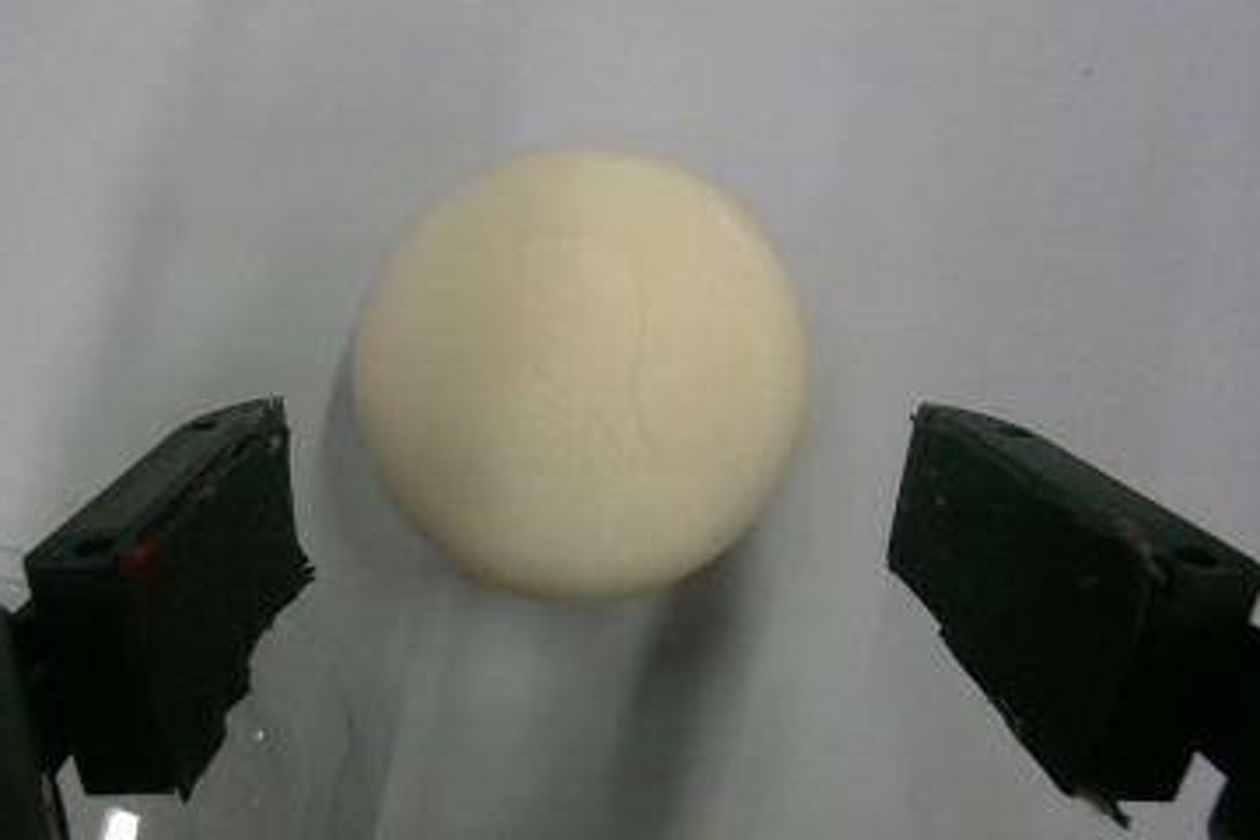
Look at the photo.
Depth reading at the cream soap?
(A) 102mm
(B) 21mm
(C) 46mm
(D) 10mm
(A)
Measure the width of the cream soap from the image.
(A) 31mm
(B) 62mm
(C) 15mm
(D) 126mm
(B)
